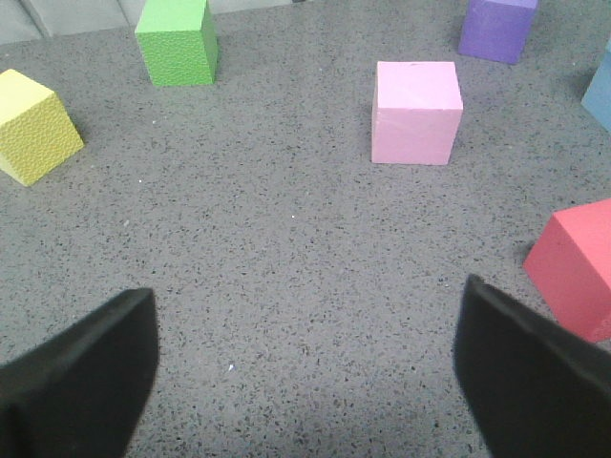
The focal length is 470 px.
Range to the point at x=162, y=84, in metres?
roughly 0.472 m
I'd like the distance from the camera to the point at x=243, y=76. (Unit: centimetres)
roughly 48.0 cm
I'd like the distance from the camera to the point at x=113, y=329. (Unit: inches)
roughly 3.4 in
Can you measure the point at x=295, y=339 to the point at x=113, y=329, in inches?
roughly 8.8 in
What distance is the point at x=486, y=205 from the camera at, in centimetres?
roughly 36.1 cm
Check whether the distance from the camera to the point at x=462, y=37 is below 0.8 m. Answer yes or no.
yes
